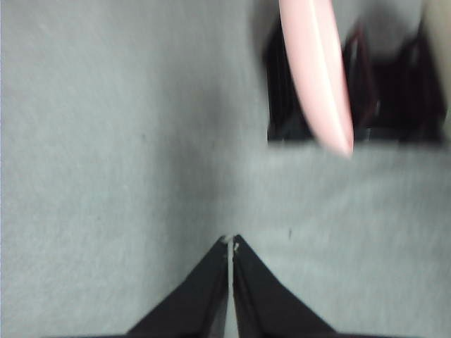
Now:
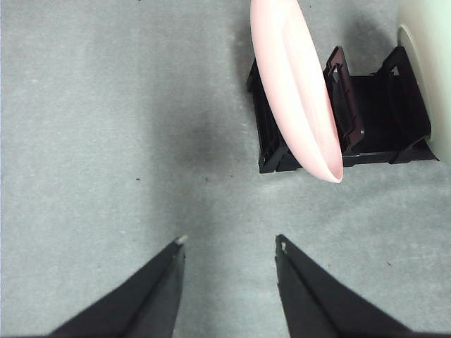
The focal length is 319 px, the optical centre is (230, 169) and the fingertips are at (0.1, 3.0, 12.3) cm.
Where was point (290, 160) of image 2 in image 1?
[300, 129]
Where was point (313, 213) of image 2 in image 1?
[319, 186]
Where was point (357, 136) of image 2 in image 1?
[372, 108]
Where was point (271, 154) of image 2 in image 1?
[281, 122]
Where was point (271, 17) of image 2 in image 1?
out of view
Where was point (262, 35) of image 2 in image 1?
out of view
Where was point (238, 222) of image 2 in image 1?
[242, 187]
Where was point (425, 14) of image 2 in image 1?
out of view
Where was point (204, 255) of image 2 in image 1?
[206, 217]
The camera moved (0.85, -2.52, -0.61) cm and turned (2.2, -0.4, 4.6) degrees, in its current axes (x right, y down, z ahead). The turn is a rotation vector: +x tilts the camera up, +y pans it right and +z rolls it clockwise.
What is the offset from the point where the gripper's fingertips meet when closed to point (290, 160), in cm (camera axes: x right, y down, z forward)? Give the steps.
Match in image 1: (300, 129)
Lens distortion: small
Without the rotation = (300, 129) rotated by (-2.2, 0.4, -4.6) degrees = (299, 136)
Shift in y = 136 − 160 = -24 px
Pixels from centre = 136 − 169 = -33 px
Depth = (focal length × move down − pixels from centre × move ahead) ÷ shift = (319 × (-2.52) − (-33) × (-0.61)) ÷ (-24) = (-803.88 − 20.13) ÷ (-24) = -824.01 ÷ (-24) = 34.3 cm
Right of the camera = (x − centre x) × depth ÷ focal length = (290 − 230) × 34.3 ÷ 319 = 6.5 cm
Down from the camera = (y − centre y) × depth ÷ focal length = (160 − 169) × 34.3 ÷ 319 = -1.0 cm
Offset = (right, down, depth) − fingertips = (6.5, -1.0, 34.3) − (0.1, 3.0, 12.3) = (6.4, -4.0, 22.0) cm
Is that point where the fingertips would close? no
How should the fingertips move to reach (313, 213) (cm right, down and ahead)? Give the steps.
Match in image 1: (319, 186)
Lens distortion: small
Without the rotation = (319, 186) rotated by (-2.2, 0.4, -4.6) degrees = (323, 191)
Shift in y = 191 − 213 = -22 px
Pixels from centre = 191 − 169 = 22 px
Depth = (focal length × move down − pixels from centre × move ahead) ÷ shift = (319 × (-2.52) − 22 × (-0.61)) ÷ (-22) = (-803.88 − (-13.42)) ÷ (-22) = -790.46 ÷ (-22) = 35.9 cm
Right of the camera = (x − centre x) × depth ÷ focal length = (313 − 230) × 35.9 ÷ 319 = 9.3 cm
Down from the camera = (y − centre y) × depth ÷ focal length = (213 − 169) × 35.9 ÷ 319 = 5.0 cm
Offset = (right, down, depth) − fingertips = (9.3, 5.0, 35.9) − (0.1, 3.0, 12.3) = (9.2, 2.0, 23.6) cm
Is that point where the fingertips would close? no
